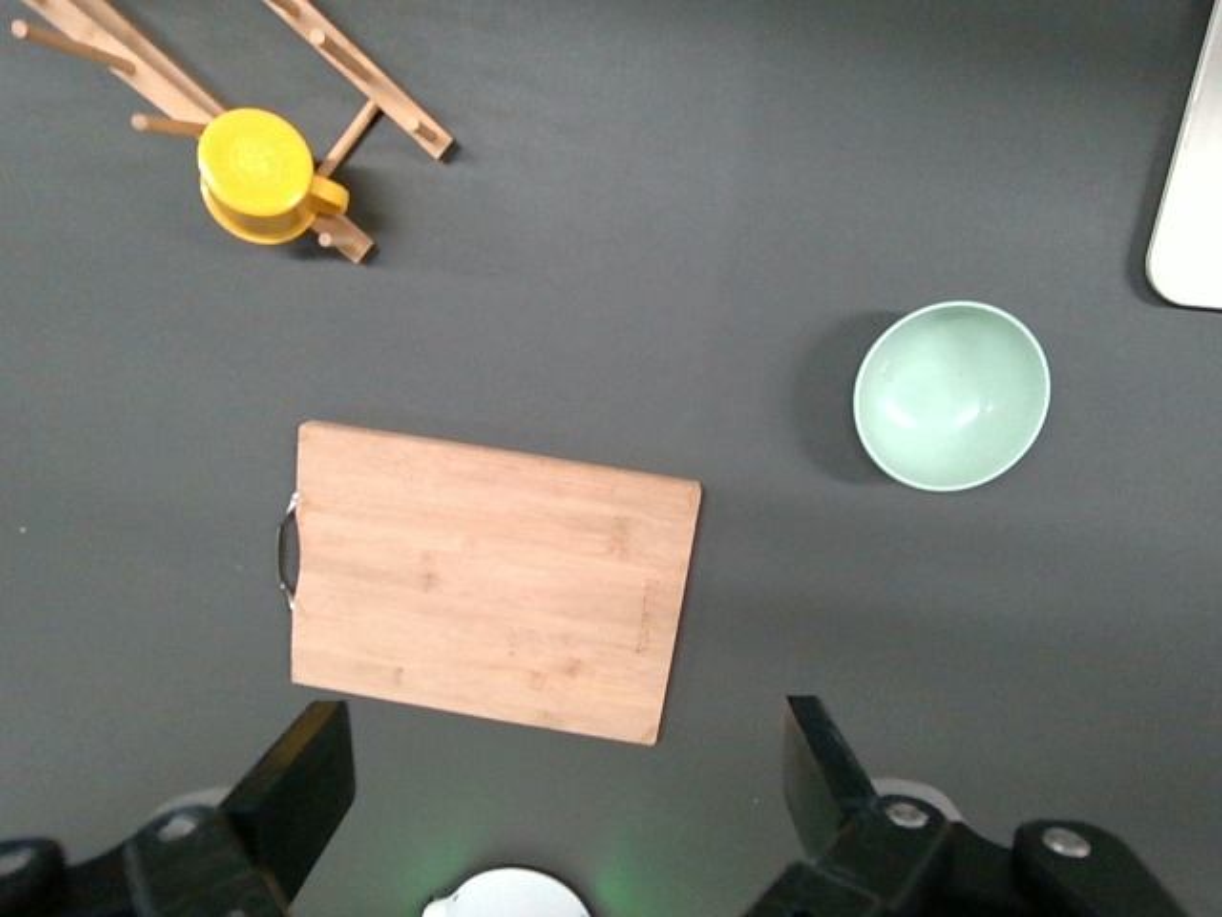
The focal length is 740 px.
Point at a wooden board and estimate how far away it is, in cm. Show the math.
Pixel: (478, 581)
Edges: (300, 551), (679, 614)
Apparent size = √((679 - 300)² + (614 - 551)²) = 384 px
Real size ≈ 32.5 cm
Distance = focal length · real size / apparent size = 740 · 32.5 / 384 = 62.6 cm
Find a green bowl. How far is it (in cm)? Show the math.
Pixel: (951, 390)
Edges: (854, 396), (1049, 396)
Apparent size = 1049 - 854 = 195 px
Real size ≈ 13.3 cm
Distance = focal length · real size / apparent size = 740 · 13.3 / 195 = 50.5 cm
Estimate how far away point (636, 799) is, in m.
0.671
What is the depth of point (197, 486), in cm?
63.1
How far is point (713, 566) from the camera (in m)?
0.614
